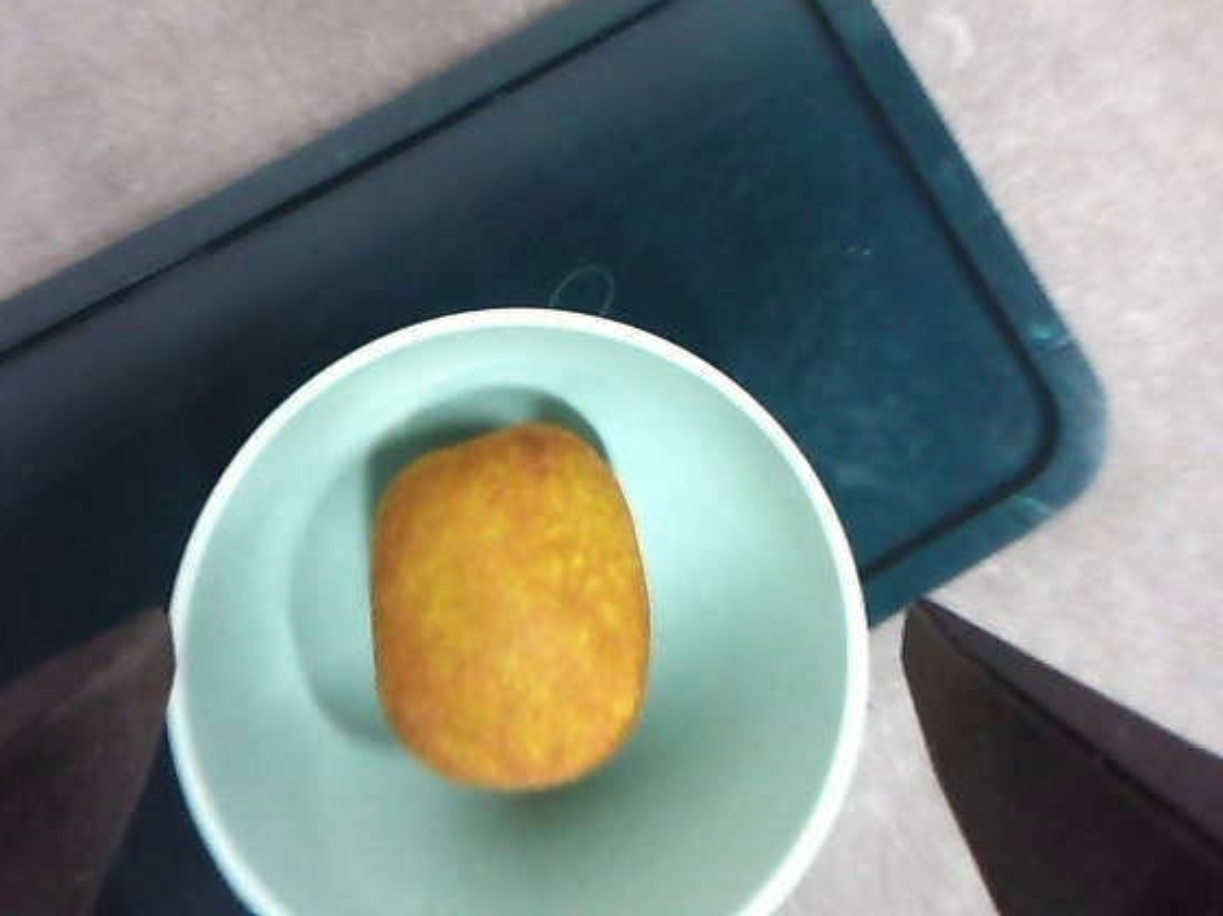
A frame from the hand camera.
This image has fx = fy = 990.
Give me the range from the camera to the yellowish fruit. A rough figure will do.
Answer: 188 millimeters.
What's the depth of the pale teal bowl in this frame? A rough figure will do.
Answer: 195 millimeters.
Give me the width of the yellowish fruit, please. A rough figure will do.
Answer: 56 millimeters.
